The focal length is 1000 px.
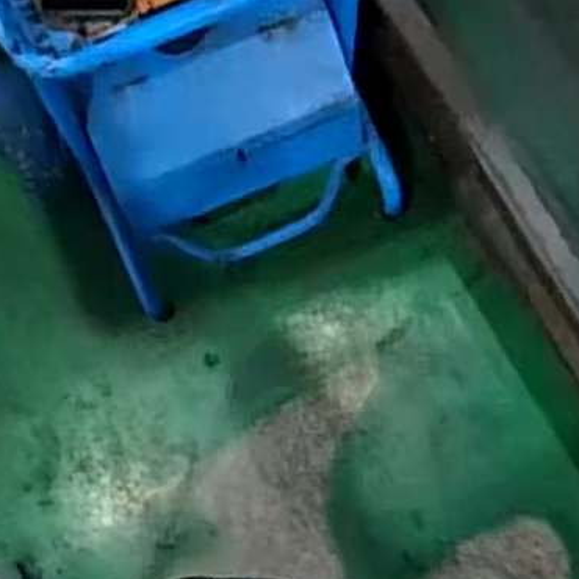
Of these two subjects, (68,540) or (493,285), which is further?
(493,285)

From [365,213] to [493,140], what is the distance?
26.3 centimetres

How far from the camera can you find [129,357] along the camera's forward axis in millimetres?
1370

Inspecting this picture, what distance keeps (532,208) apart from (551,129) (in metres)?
0.244

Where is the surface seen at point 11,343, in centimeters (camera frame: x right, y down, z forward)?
(-38.7, 7.6, 139.7)

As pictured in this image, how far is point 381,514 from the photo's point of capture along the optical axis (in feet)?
4.350

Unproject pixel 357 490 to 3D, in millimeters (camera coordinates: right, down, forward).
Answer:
(92, 272, 1334)

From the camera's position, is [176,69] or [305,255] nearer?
[176,69]

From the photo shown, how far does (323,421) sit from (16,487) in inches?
16.71

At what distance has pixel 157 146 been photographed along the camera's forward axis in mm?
1236

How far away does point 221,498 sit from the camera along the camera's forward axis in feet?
4.269

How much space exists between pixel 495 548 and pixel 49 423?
24.71 inches

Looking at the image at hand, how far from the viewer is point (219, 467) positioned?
1316mm

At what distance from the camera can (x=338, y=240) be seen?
1391 millimetres

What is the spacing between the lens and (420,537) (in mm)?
1315

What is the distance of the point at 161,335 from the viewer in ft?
4.472

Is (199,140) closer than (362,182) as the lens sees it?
Yes

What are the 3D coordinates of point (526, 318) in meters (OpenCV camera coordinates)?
(0.332, 0.041, 1.398)

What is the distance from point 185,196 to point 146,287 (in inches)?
5.42

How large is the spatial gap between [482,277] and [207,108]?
464mm

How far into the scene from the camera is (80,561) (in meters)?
1.270
